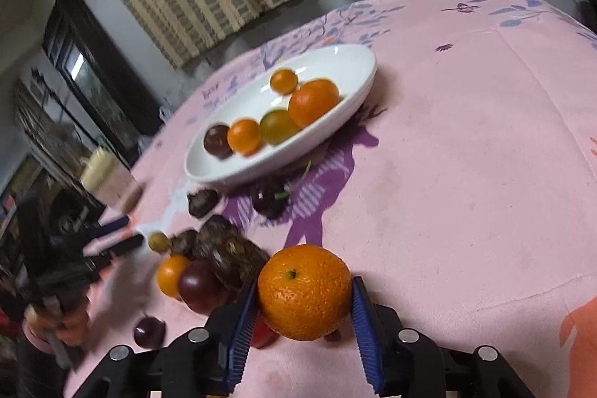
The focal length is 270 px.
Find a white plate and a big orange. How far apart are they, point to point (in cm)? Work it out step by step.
White plate: pixel (348, 65), depth: about 29.4 cm
Big orange: pixel (304, 284), depth: about 10.4 cm
Difference in the image plane: about 21.4 cm
Depth difference = 29.4 - 10.4 = 19.0 cm
Total distance = sqrt(difference in the image plane^2 + depth difference^2) = sqrt(21.4^2 + 19.0^2) = 28.6 cm
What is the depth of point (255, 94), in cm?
39.0
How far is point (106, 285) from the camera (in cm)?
31.6
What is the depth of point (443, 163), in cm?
16.3
